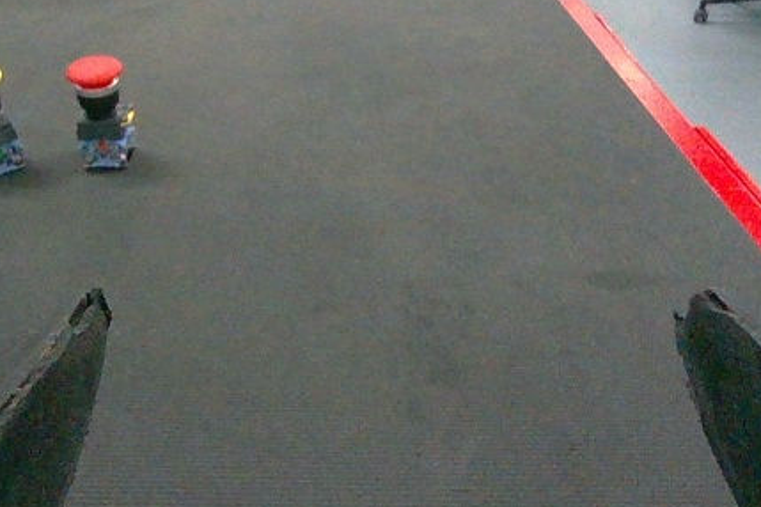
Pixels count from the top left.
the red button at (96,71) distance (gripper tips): 43.0 centimetres
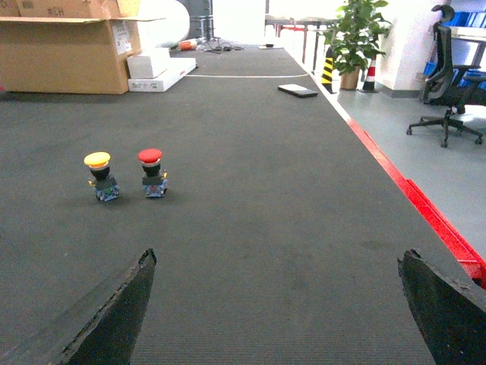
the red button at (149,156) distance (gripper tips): 43.2 centimetres
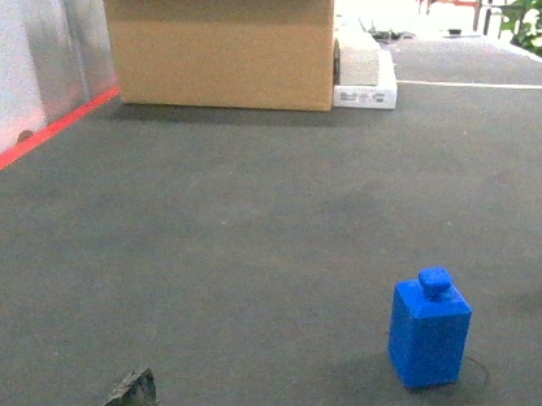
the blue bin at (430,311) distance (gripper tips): 28.6 centimetres
